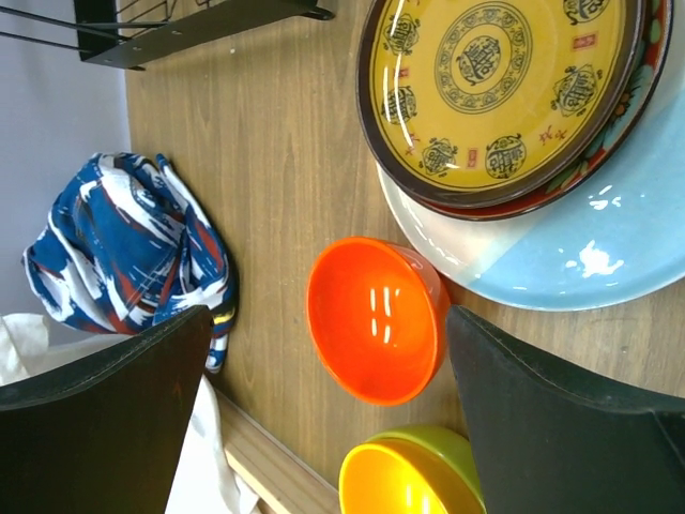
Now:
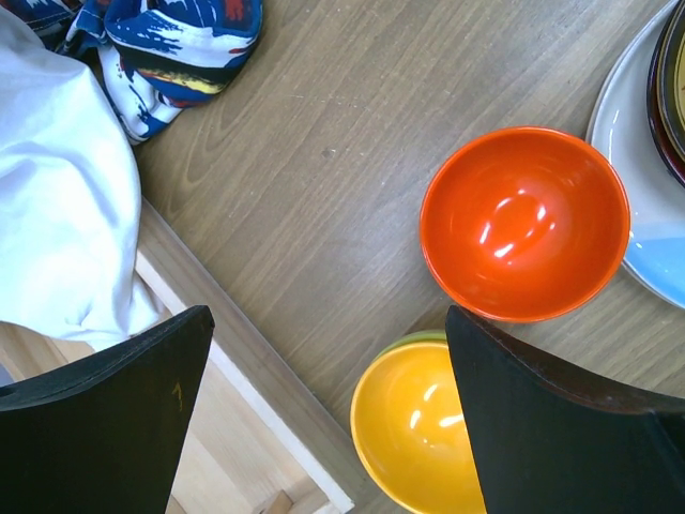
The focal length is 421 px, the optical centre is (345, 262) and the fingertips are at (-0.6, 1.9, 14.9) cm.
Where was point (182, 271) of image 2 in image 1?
[259, 452]
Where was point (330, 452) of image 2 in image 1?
out of view
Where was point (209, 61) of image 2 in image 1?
[211, 304]
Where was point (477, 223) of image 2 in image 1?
[367, 324]
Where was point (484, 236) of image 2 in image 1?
[374, 331]
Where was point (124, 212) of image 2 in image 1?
[208, 425]
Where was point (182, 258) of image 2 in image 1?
[260, 442]
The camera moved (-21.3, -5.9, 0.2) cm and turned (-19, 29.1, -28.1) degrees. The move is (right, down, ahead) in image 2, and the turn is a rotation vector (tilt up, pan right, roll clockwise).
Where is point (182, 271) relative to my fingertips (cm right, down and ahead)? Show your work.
Match in image 1: (259, 452)
Lens distortion: small
With the camera's turn undone = (259, 452) rotated by (19, -29.1, 28.1) degrees = (-63, 201)
Shift in x = -63 - 182 = -245 px
Pixels from centre = -63 - 345 = -408 px
Depth = (focal length * move right - pixels from centre * move ahead) / shift = (421 * (-21.3) - (-408) * 0.2) / (-245) = (-8967.3 - (-81.6)) / (-245) = -8885.7 / (-245) = 36.3 cm
Right of the camera = (x - centre x) * depth / focal length = (182 - 345) * 36.3 / 421 = -14.1 cm
Down from the camera = (y - centre y) * depth / focal length = (271 - 262) * 36.3 / 421 = 0.8 cm
Offset = (right, down, depth) - fingertips = (-14.1, 0.8, 36.3) - (-0.6, 1.9, 14.9) = (-13.5, -1.1, 21.4) cm
If I closed now, would that point be between the fingertips? no
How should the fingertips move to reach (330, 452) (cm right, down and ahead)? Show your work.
Match in image 1: out of view, so can't triangulate
Estimated depth ≈ 33.5 cm
Right of the camera ≈ -1.2 cm
Down from the camera ≈ 15.3 cm
Offset = (right, down, depth) - fingertips = (-1.2, 15.3, 33.5) - (-0.6, 1.9, 14.9) = (-0.6, 13.4, 18.6) cm
If I closed now, would that point be between the fingertips? no
